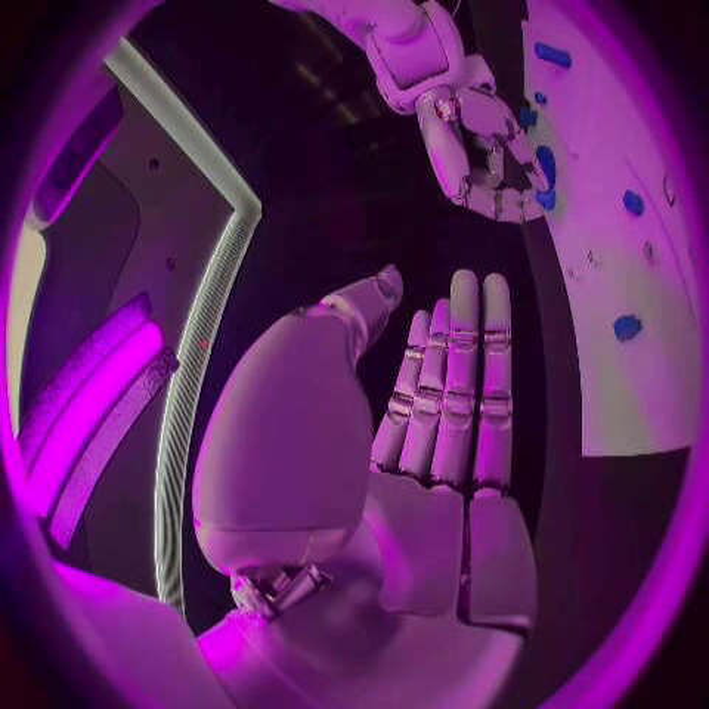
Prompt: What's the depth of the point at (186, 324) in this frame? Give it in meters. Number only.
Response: 0.961

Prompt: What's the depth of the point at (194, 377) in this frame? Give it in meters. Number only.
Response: 0.963

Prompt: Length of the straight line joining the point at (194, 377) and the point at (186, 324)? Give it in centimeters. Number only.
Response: 27.0

